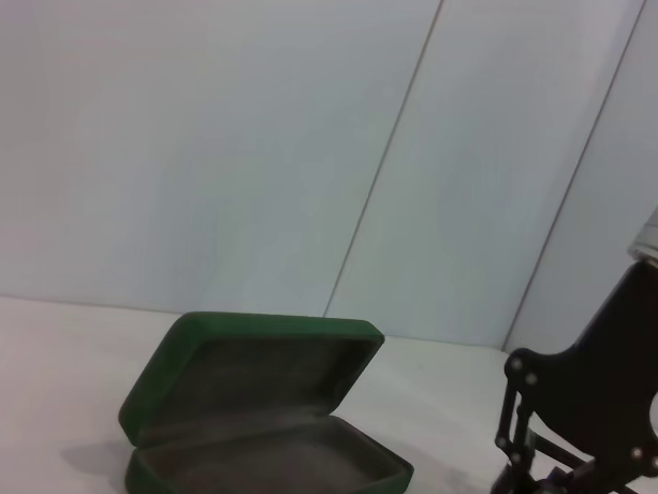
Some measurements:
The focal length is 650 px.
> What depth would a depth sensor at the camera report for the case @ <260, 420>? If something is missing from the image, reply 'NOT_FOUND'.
Around 35.1 cm.
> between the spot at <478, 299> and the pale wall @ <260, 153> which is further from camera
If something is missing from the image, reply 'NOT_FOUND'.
It's the spot at <478, 299>.
